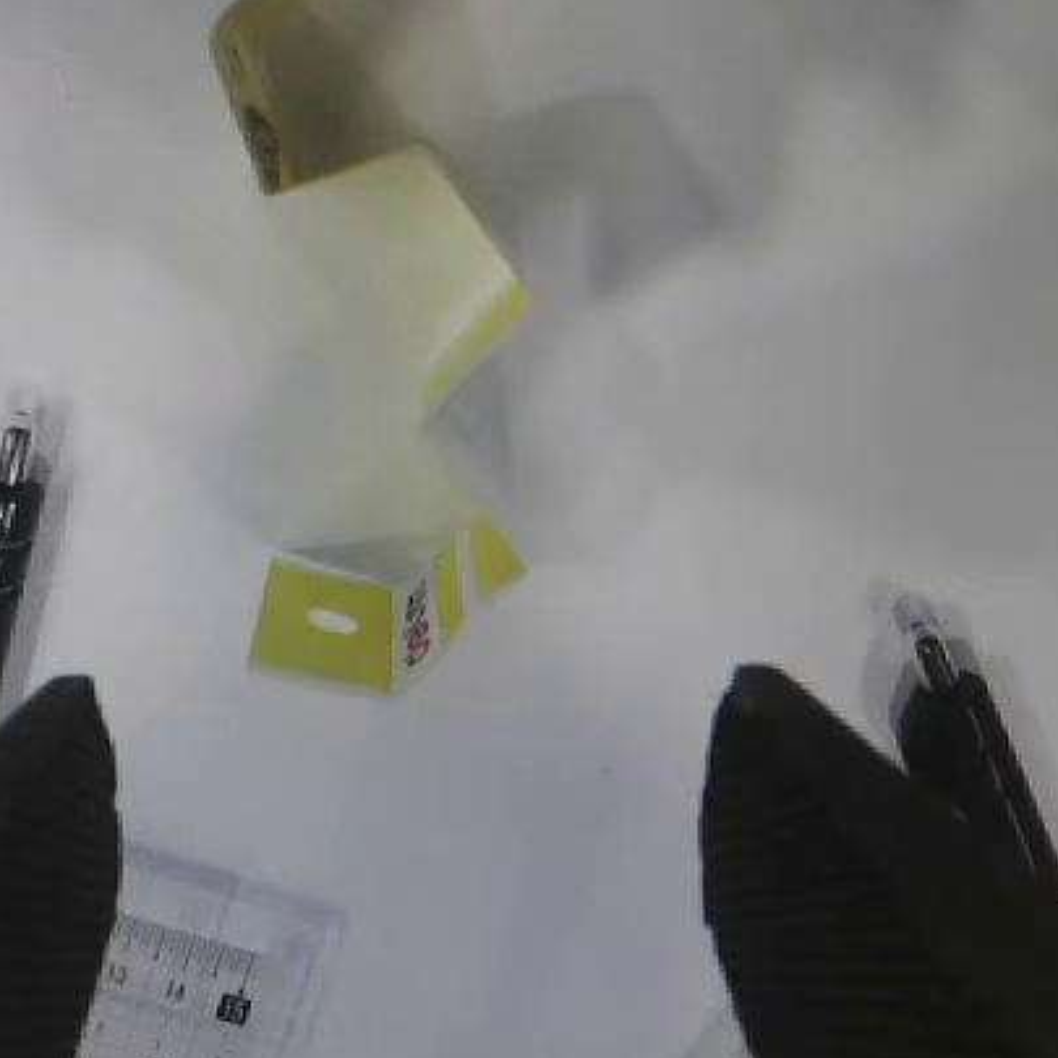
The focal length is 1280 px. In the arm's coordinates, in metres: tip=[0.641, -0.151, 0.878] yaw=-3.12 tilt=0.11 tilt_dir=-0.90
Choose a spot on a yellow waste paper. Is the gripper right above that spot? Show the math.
Yellow waste paper: pixel (369, 385)
Going straight down, the gripper lands at: (425, 422)
Error right in the image ≈ -0.009 m
Error up in the image ≈ 0.005 m
Image right, in the arm's axes = (cos(yaw), sin(yaw)) = (cos(-3.12), sin(-3.12)) = (-1.000, -0.022)
Image up, in the arm's axes = (-sin(yaw), cos(yaw)) = (0.022, -1.000)
Move = error right × image right + error up × image up = -0.009 × (-1.000, -0.022) + 0.005 × (0.022, -1.000) = (0.009, -0.005) m
Target = tip + move = (0.641, -0.151) + (0.009, -0.005) = (0.650, -0.156) m
Distance to move = √(0.009² + (-0.005)²) = 0.010 m
Lined up (within 0.02 m)? 0.010 < 0.02, so yes
